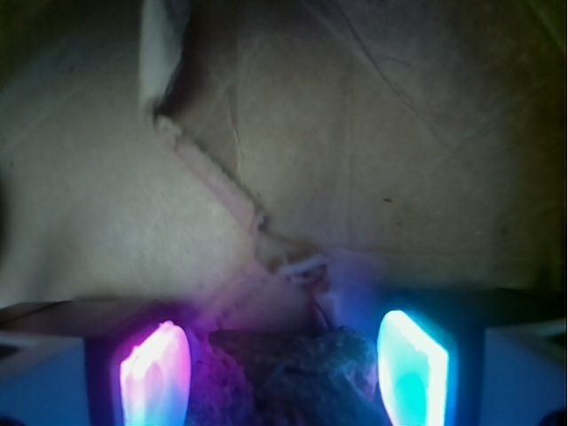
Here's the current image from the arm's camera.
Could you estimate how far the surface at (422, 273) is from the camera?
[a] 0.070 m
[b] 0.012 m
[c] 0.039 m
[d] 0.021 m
a
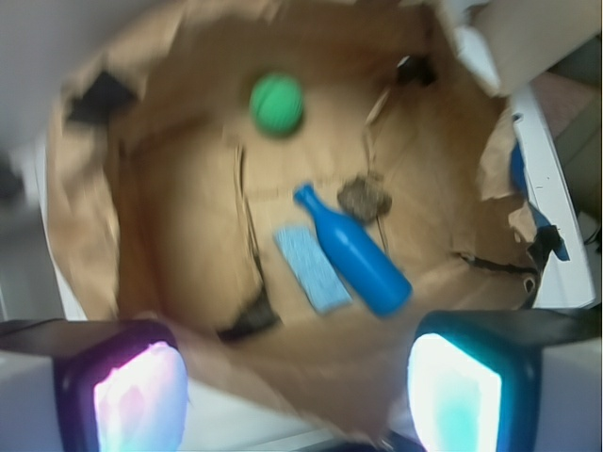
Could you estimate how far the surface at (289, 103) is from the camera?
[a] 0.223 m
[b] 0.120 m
a
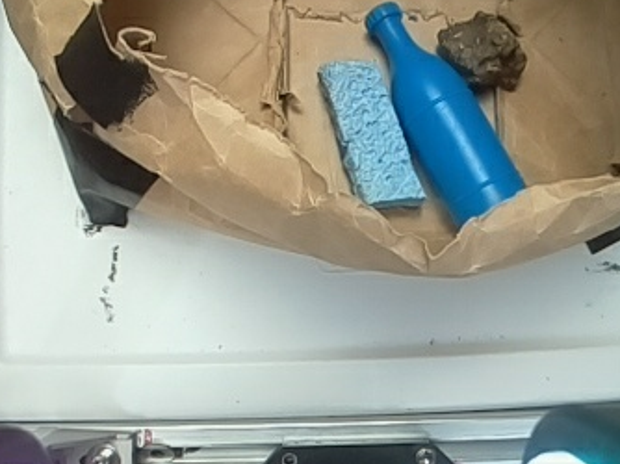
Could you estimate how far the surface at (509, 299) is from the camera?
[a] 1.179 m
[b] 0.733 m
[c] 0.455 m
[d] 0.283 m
d
